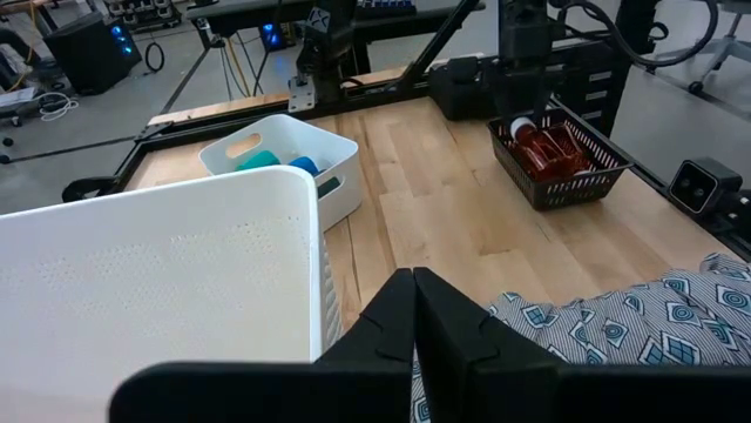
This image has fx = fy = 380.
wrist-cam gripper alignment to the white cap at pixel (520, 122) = Right 16.9 cm, then up 0.1 cm.
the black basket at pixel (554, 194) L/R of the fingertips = Right.
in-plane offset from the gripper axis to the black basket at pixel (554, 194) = Right 18.8 cm, then down 6.9 cm.
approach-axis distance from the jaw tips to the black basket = 31.5 cm.
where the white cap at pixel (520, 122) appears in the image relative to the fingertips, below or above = Above.
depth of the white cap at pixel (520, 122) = 48.4 cm.
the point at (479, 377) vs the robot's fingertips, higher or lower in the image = Lower.
